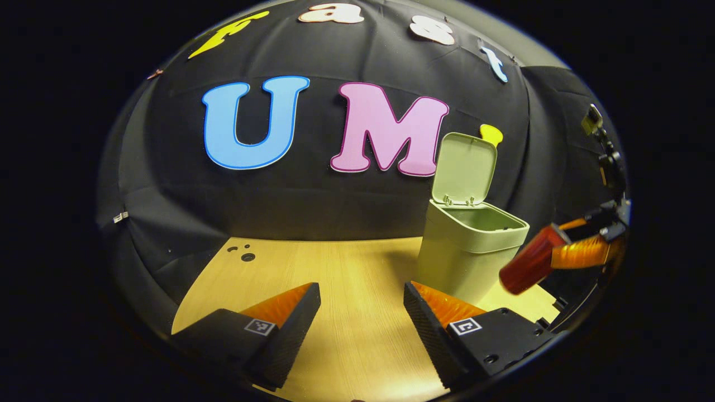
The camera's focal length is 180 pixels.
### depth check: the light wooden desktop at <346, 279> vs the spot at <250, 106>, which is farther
The light wooden desktop at <346, 279>.

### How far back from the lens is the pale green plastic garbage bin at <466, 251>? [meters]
0.262 m.

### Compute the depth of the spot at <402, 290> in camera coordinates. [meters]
0.442 m.

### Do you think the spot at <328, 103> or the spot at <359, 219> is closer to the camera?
The spot at <328, 103>.

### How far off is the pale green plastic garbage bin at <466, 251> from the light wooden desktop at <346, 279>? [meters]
0.351 m.

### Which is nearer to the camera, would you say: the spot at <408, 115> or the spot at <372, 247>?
The spot at <408, 115>.

